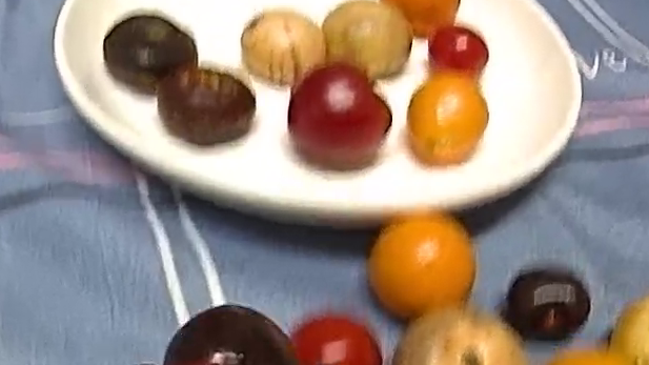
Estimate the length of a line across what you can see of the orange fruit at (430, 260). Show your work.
Real size ≈ 3.7 cm
Opposite edges: (369, 280), (472, 247)
Apparent size = √((472 - 369)² + (280 - 247)²) = 108 px
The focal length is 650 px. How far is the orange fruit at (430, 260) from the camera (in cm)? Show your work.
Distance = focal length × real size / apparent size = 650 × 3.7 / 108 = 22.3 cm
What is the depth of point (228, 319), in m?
0.132
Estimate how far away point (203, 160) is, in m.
0.269
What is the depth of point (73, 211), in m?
0.243
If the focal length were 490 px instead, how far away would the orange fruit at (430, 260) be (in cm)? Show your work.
Distance = focal length × real size / apparent size = 490 × 3.7 / 108 = 16.8 cm
